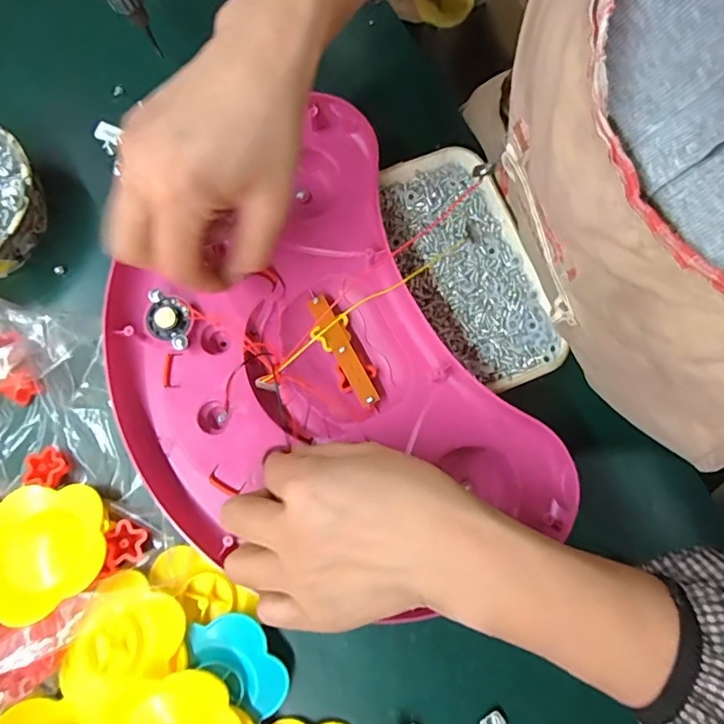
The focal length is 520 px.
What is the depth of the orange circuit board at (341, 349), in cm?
33.9
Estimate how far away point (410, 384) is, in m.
0.316
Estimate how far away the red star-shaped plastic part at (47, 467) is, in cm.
33.9
